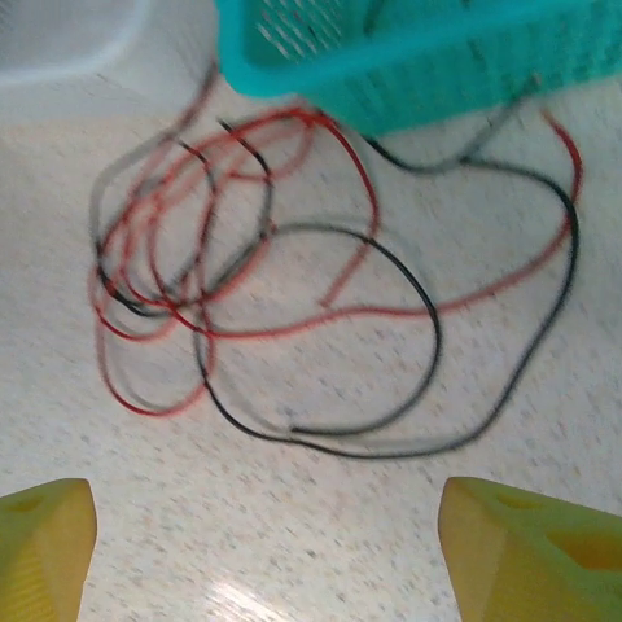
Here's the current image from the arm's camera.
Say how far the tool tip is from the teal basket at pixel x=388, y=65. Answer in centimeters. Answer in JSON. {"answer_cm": 17.1}
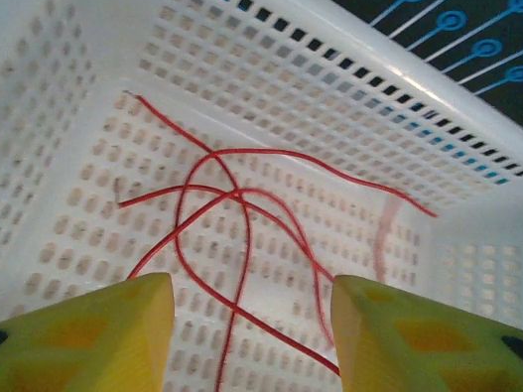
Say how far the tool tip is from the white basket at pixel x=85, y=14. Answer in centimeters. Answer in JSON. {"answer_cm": 14.9}
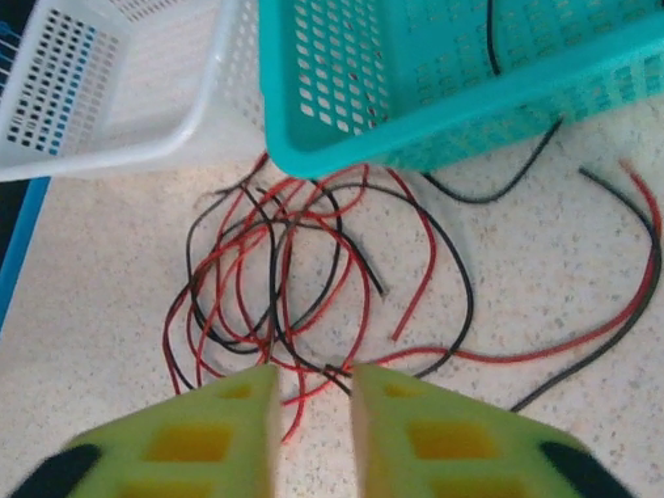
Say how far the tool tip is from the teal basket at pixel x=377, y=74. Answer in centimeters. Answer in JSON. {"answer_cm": 28.2}
